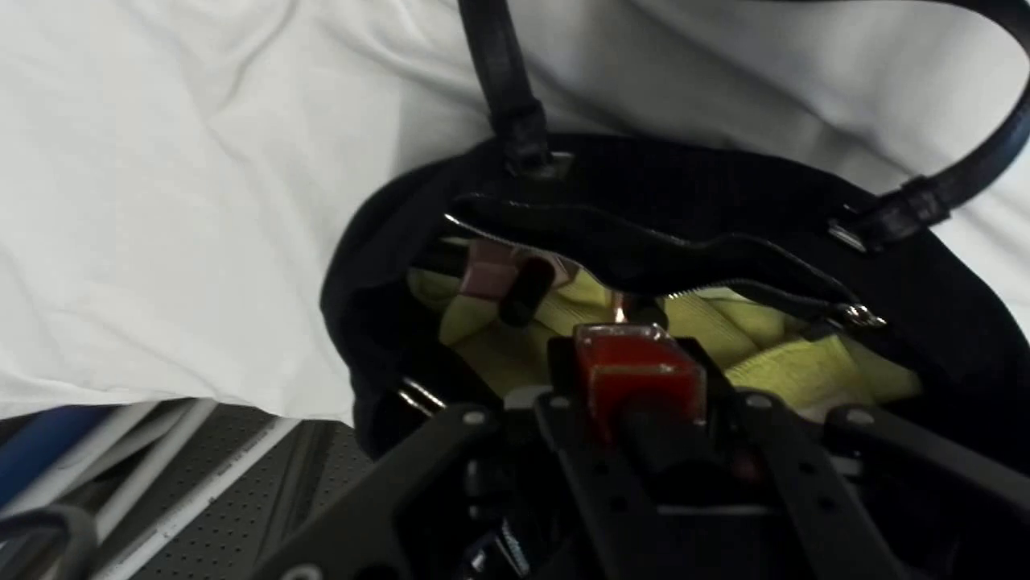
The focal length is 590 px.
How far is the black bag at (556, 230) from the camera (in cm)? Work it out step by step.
Real size ≈ 22.5 cm
Edges: (349, 226), (938, 240)
Apparent size = sqrt((938 - 349)^2 + (240 - 226)^2) = 589 px
Depth = focal length * real size / apparent size = 590 * 22.5 / 589 = 22.5 cm
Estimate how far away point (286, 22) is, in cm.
29.0
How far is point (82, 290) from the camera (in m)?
0.411
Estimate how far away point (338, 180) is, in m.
0.340
